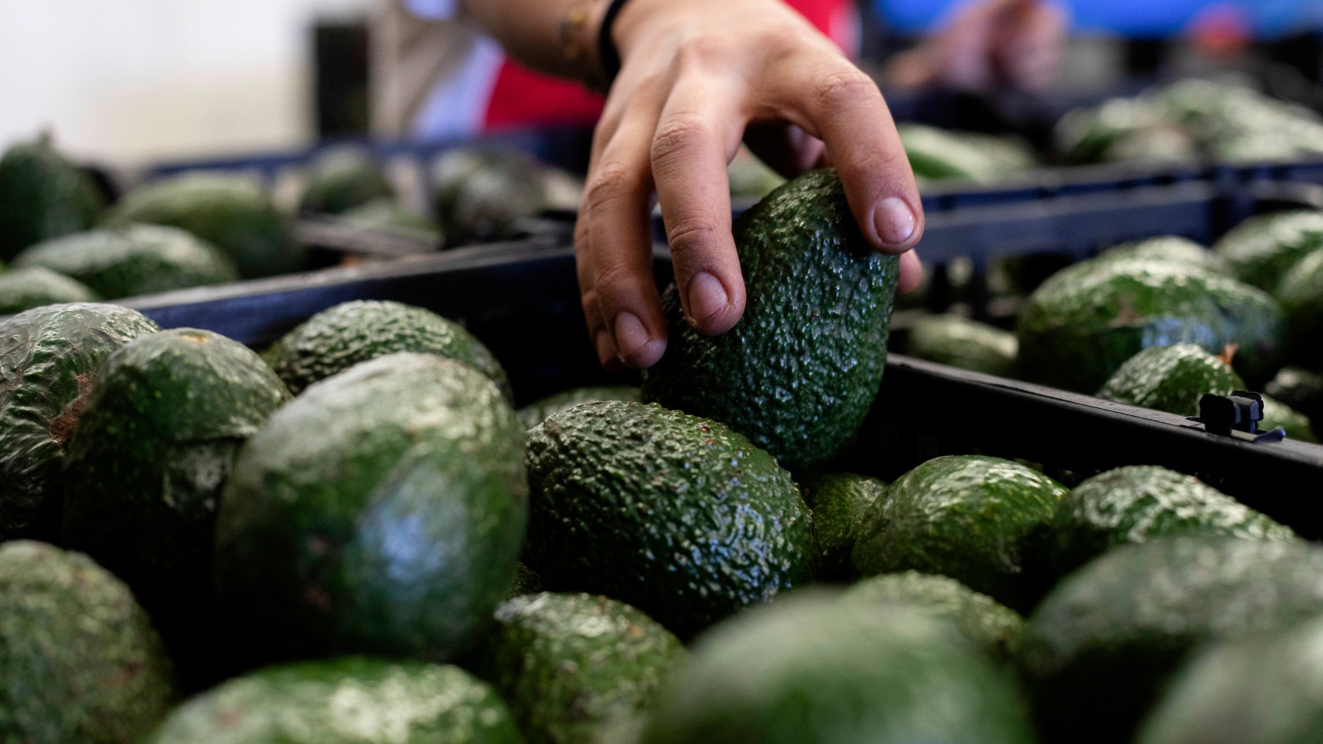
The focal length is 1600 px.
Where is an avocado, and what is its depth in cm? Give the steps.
Position in the image: (164, 474)
Endpoints: (178, 328), (185, 686)
Size in pixels = √((185 − 178)² + (686 − 328)²) = 358 px
Actual size ≈ 9.2 cm
Distance from the camera = focal length × actual size / size in pixels = 1600 × 9.2 / 358 = 41.1 cm
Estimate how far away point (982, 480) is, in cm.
46.0
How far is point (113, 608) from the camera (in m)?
0.384
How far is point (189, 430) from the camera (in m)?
0.407
